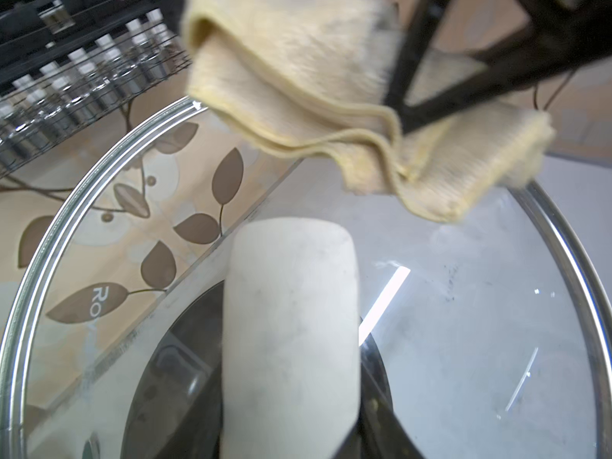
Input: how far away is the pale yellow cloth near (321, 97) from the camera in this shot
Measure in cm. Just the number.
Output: 10.8
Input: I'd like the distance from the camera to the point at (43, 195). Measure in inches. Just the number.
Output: 13.3
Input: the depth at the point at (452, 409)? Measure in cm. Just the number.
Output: 30.8
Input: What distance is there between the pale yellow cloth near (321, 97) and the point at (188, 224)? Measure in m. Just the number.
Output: 0.482
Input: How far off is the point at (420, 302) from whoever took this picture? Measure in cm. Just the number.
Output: 38.4
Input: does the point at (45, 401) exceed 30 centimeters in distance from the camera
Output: yes
